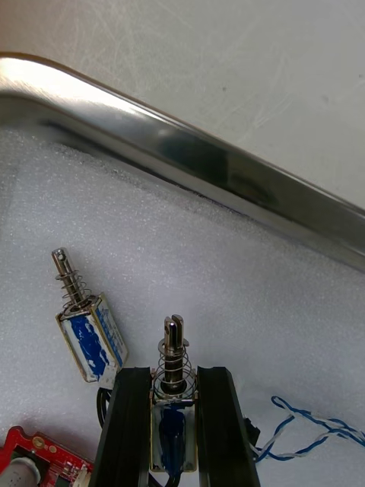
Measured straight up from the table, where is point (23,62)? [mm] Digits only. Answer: 31
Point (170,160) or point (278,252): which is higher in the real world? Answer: point (170,160)
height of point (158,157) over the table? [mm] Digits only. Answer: 28
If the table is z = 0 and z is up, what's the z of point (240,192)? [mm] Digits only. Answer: 28
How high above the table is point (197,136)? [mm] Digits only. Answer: 29
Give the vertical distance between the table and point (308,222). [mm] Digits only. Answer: 26
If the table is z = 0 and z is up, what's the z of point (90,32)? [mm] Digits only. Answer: 0
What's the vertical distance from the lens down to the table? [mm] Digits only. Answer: 116
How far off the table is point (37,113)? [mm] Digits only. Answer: 22
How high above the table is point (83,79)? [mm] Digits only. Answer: 30
